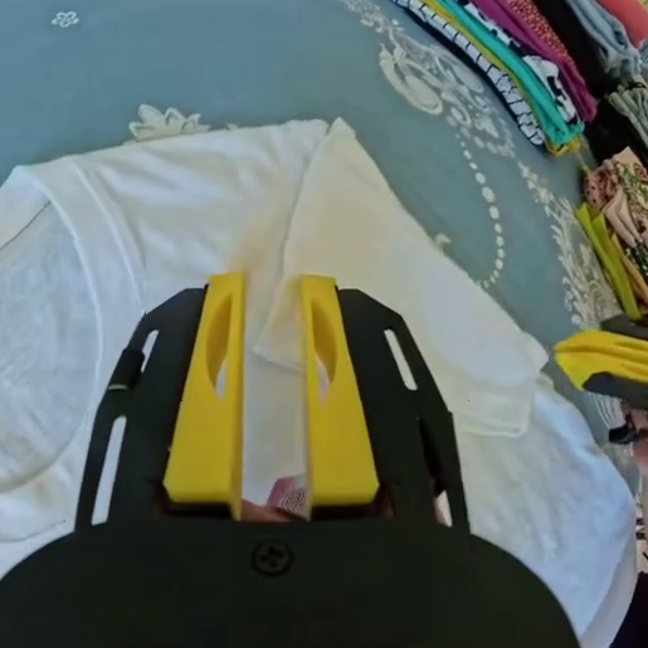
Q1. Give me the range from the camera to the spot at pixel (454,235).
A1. 307 mm

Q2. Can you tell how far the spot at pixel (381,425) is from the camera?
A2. 78 mm

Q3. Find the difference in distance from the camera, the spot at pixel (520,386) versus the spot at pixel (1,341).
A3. 140 mm

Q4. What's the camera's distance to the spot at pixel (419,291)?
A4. 245 mm

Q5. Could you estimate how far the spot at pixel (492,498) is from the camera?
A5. 237 mm

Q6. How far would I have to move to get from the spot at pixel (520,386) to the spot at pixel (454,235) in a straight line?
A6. 142 mm

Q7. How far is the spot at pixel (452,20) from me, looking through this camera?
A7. 422 mm

